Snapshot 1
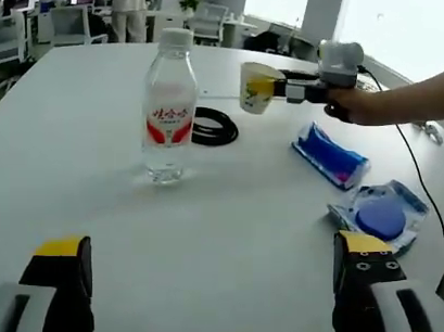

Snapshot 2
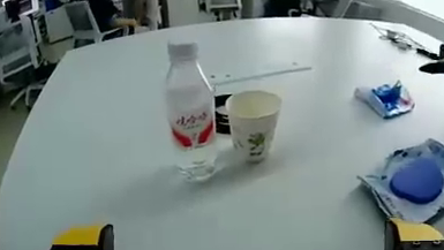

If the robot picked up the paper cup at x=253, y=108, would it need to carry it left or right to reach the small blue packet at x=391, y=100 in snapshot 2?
Right.
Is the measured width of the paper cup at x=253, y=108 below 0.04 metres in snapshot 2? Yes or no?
No.
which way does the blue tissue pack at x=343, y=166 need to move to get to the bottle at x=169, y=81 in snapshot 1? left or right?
Left.
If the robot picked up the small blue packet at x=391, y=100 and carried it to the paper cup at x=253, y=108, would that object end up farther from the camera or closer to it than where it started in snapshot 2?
Closer.
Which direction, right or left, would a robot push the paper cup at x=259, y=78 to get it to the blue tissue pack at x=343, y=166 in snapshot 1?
Right.
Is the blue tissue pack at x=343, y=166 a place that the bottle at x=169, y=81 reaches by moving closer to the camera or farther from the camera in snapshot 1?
Farther.
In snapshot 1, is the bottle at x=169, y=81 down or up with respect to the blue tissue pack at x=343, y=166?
Up.
